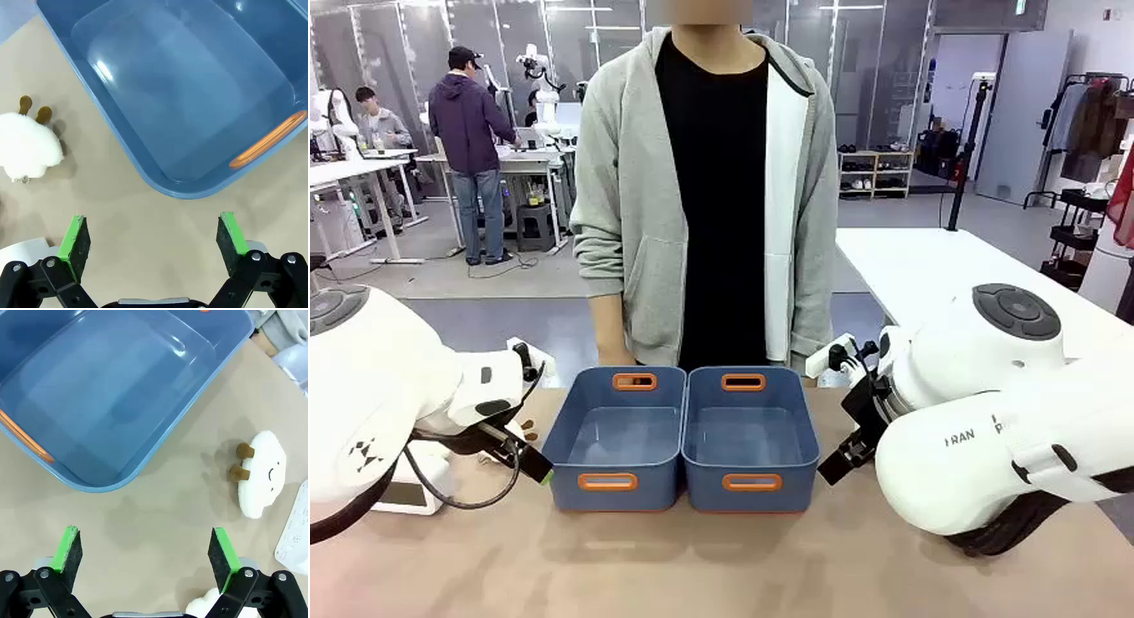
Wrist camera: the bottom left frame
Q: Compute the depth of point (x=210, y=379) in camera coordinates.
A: The depth is 19.0 cm.
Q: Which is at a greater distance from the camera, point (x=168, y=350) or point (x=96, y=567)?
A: Farther: point (x=168, y=350)
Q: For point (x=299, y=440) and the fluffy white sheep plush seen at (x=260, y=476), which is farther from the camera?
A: It's point (x=299, y=440).
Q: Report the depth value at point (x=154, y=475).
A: Approximately 26.3 cm.
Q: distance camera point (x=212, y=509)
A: It's about 27.4 cm away.
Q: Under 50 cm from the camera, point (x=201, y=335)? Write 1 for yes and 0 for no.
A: 1
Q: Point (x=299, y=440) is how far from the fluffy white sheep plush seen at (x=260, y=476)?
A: Somewhere around 15.1 cm.
